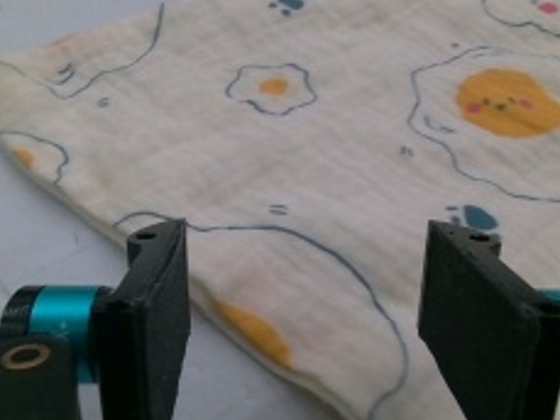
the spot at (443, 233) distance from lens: 3.8 inches
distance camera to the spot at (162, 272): 3.2 inches
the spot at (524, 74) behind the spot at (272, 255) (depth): 2.5 inches
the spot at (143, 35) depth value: 7.8 inches
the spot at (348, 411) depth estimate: 4.8 inches
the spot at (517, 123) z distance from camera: 7.6 inches
